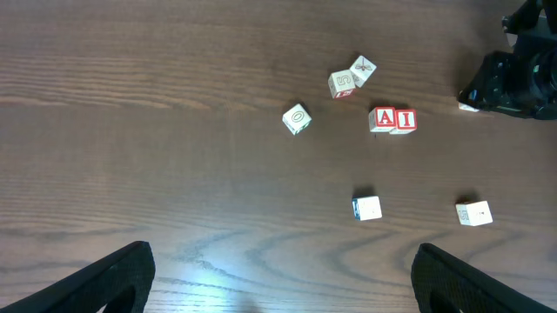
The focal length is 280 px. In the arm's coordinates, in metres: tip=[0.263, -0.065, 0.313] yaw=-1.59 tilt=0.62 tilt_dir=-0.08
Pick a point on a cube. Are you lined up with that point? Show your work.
Cube: pixel (297, 118)
Where the gripper would land if lowered vertically: (269, 216)
Gap right in the image ~ 0.038 m
Gap up in the image ~ 0.139 m
Image right, in the arm's axes = (cos(yaw), sin(yaw)) = (cos(-1.59), sin(-1.59)) = (-0.019, -1.000)
Image up, in the arm's axes = (-sin(yaw), cos(yaw)) = (1.000, -0.019)
Move = gap right * image right + gap up * image up = 0.038 * (-0.019, -1.000) + 0.139 * (1.000, -0.019) = (0.138, -0.041) m
New position = tip + move = (0.263, -0.065) + (0.138, -0.041) = (0.401, -0.106) m
Distance to move = sqrt(0.138**2 + (-0.041)**2) = 0.144 m
Lined up (within 0.02 m)? 0.144 >= 0.02, so no
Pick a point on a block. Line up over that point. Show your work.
Block: pixel (474, 214)
Where the gripper would land if lowered vertically: (269, 216)
Gap right in the image ~ 0.289 m
Gap up in the image ~ 0.006 m
Image right, in the arm's axes = (cos(yaw), sin(yaw)) = (cos(-1.59), sin(-1.59)) = (-0.019, -1.000)
Image up, in the arm's axes = (-sin(yaw), cos(yaw)) = (1.000, -0.019)
Move = gap right * image right + gap up * image up = 0.289 * (-0.019, -1.000) + 0.006 * (1.000, -0.019) = (0.001, -0.289) m
New position = tip + move = (0.263, -0.065) + (0.001, -0.289) = (0.264, -0.354) m
Distance to move = sqrt(0.001**2 + (-0.289)**2) = 0.289 m
Lined up already (within 0.02 m)? 0.289 >= 0.02, so no
